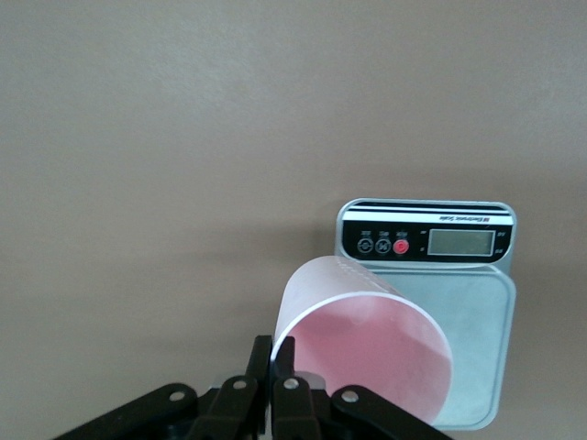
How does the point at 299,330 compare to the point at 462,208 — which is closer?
the point at 299,330

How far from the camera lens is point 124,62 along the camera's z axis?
0.894 feet

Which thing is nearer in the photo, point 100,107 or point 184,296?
point 100,107

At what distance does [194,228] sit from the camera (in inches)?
11.80

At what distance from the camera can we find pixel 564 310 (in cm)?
32.3

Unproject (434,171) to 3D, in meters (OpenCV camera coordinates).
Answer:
(0.115, -0.043, 0.296)

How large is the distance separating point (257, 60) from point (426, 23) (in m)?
0.13

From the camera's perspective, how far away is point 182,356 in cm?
32.3

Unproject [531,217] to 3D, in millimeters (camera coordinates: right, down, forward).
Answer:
(204, -5, 306)

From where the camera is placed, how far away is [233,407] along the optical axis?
104 millimetres

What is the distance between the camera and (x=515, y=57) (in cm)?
28.0

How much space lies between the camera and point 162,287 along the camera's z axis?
1.014ft

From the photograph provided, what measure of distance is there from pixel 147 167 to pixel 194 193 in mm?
44

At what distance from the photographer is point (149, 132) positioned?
0.929 feet

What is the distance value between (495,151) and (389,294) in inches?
8.63

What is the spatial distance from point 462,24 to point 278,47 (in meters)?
0.14

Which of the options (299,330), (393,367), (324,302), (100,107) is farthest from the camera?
(100,107)

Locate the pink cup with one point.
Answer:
(366,353)
